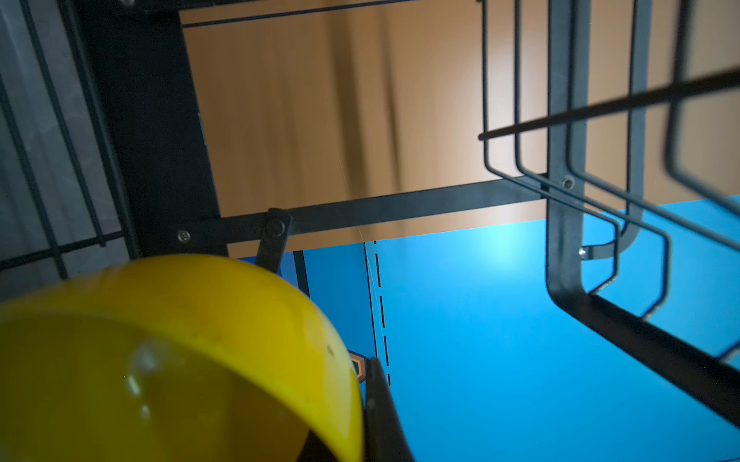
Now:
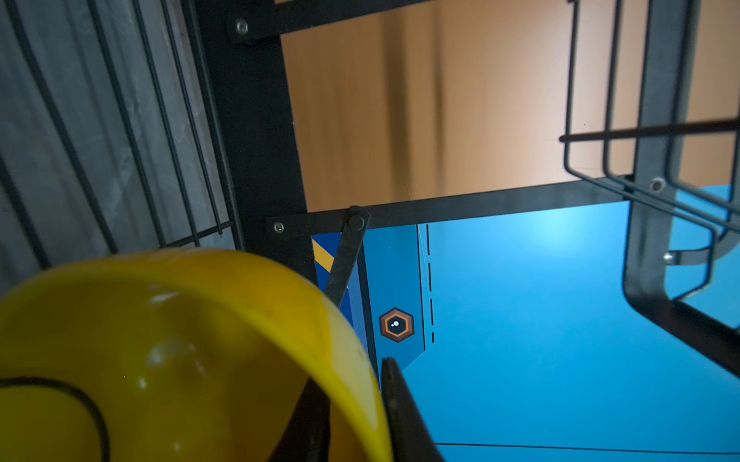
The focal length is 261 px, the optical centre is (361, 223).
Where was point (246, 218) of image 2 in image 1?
[142, 227]
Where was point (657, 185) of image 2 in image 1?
[568, 183]
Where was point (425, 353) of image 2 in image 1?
hidden
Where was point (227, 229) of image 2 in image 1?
[117, 240]
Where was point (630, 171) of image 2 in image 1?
[545, 170]
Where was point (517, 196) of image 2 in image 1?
[446, 196]
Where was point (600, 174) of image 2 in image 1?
[516, 171]
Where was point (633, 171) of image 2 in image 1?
[547, 170]
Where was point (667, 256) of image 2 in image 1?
[581, 252]
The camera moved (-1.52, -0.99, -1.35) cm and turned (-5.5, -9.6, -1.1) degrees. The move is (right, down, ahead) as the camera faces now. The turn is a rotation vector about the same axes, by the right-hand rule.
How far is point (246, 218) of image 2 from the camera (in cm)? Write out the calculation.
Same point in image 1: (142, 227)
Lens distortion: small
Corrected for the turn = (142, 227) rotated by (5.5, 9.6, 1.1) degrees = (207, 199)
Parallax in x = 207 - 246 = -39 px
Pixels from centre = 207 - 361 = -154 px
Depth = (focal length * move right - pixels from centre * move ahead) / parallax = (261 * (-1.52) - (-154) * (-1.35)) / (-39) = (-396.72 - 207.9) / (-39) = -604.62 / (-39) = 15.5 cm
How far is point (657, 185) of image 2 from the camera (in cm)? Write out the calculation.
Same point in image 1: (568, 183)
Lens distortion: small
Corrected for the turn = (568, 183) rotated by (5.5, 9.6, 1.1) degrees = (658, 153)
Parallax in y = 153 - 185 = -32 px
Pixels from centre = 153 - 223 = -70 px
Depth = (focal length * move down - pixels from centre * move ahead) / parallax = (261 * (-0.99) - (-70) * (-1.35)) / (-32) = (-258.39 - 94.5) / (-32) = -352.89 / (-32) = 11.0 cm
